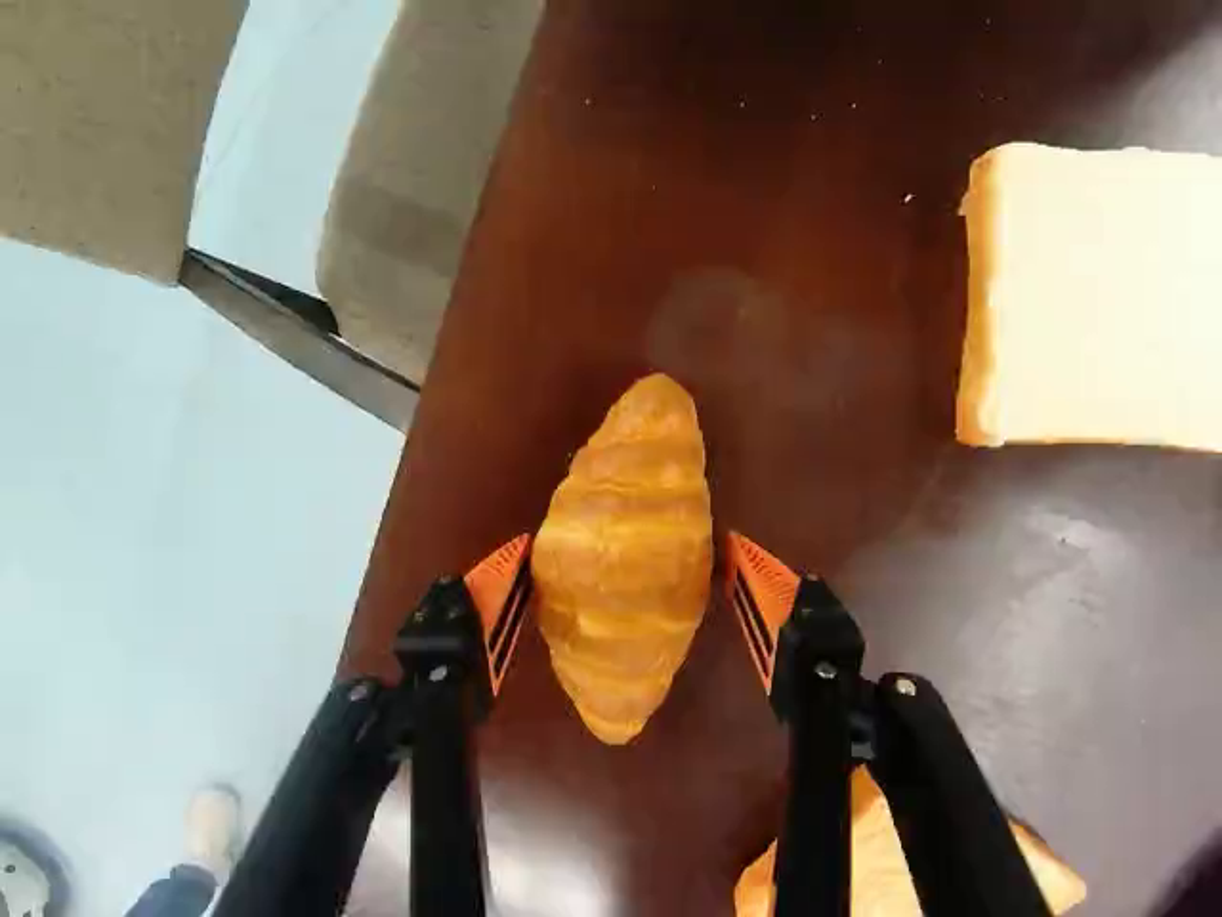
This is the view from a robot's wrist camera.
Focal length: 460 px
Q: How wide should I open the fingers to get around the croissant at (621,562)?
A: 2.5 inches
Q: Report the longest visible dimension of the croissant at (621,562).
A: 5.3 inches
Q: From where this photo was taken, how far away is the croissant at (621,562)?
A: 6.0 inches
